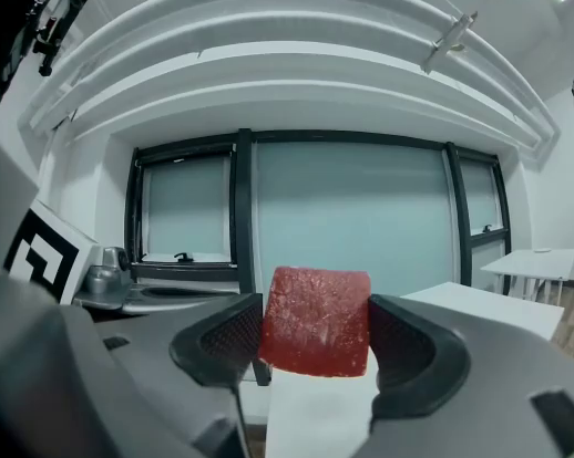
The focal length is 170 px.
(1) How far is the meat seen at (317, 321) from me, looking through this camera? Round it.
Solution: 9 cm
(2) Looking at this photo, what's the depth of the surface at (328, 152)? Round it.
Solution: 105 cm
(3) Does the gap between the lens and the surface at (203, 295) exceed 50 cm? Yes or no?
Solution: yes
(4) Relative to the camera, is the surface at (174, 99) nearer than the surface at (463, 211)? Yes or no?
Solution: yes
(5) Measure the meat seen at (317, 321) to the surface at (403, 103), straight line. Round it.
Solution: 121 cm
